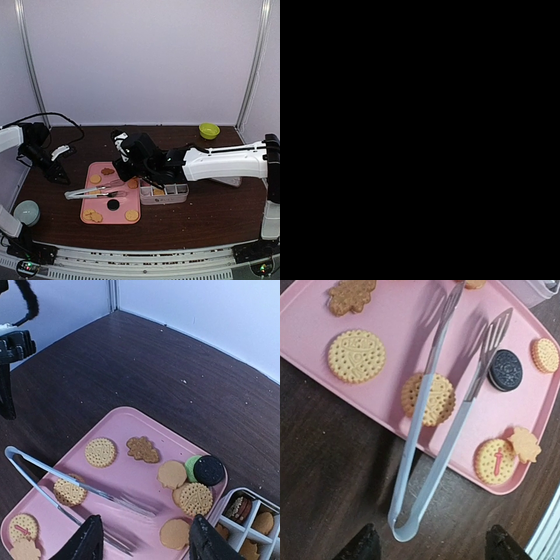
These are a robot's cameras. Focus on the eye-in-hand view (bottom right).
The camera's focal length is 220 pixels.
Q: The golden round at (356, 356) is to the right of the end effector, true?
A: no
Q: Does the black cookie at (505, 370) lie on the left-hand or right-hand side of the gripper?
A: right
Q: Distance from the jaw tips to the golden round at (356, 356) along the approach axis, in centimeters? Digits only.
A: 10.9
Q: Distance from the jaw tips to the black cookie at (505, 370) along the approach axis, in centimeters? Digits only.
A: 15.6
